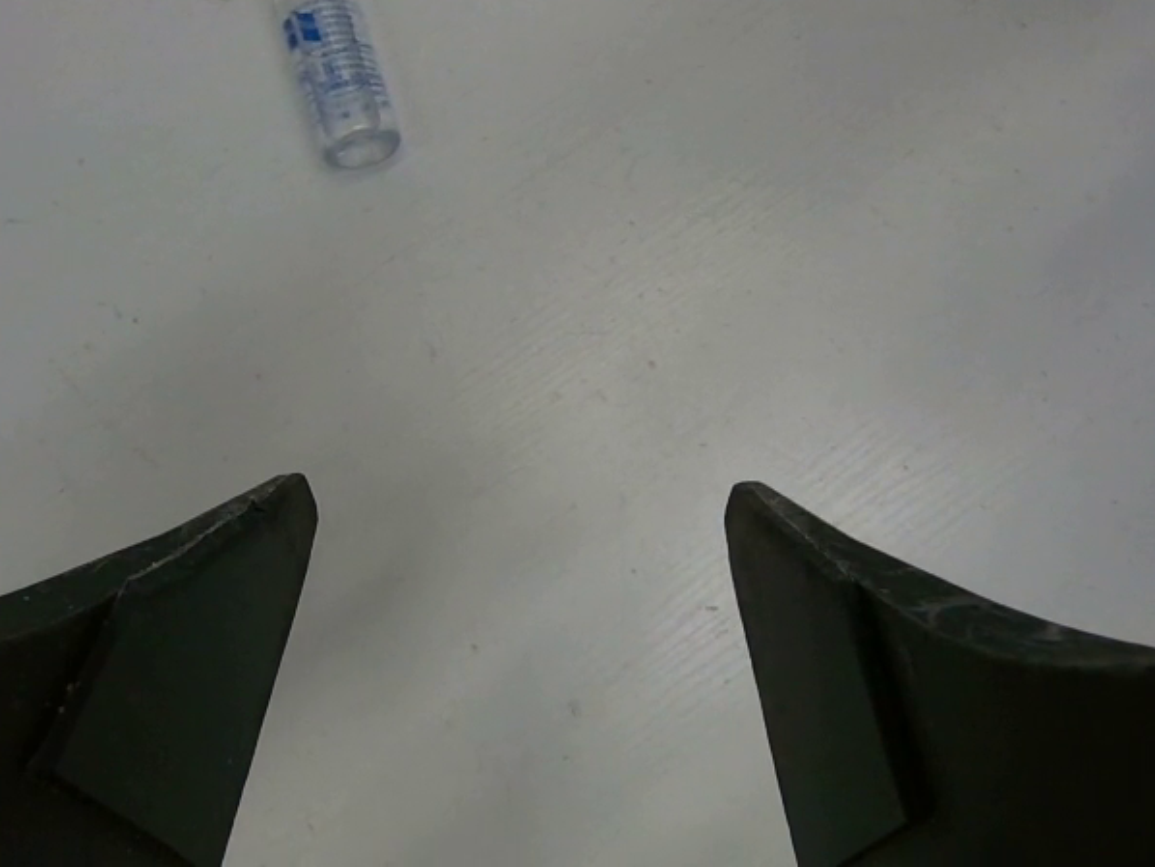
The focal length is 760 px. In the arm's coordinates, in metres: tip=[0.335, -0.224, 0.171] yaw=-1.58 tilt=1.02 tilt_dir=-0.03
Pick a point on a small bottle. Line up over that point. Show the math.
Small bottle: at (319, 16)
Going straight down, the gripper lands at: (516, 506)
Error right in the image ≈ -0.080 m
Error up in the image ≈ 0.191 m
Image right, in the arm's axes = (cos(yaw), sin(yaw)) = (cos(-1.58), sin(-1.58)) = (-0.009, -1.000)
Image up, in the arm's axes = (-sin(yaw), cos(yaw)) = (1.000, -0.009)
Move = error right × image right + error up × image up = -0.080 × (-0.009, -1.000) + 0.191 × (1.000, -0.009) = (0.192, 0.078) m
Target = tip + move = (0.335, -0.224) + (0.192, 0.078) = (0.527, -0.146) m
Length of the move = √(0.192² + 0.078²) = 0.207 m
Already lined up (within 0.02 m)? 0.207 ≥ 0.02, so no
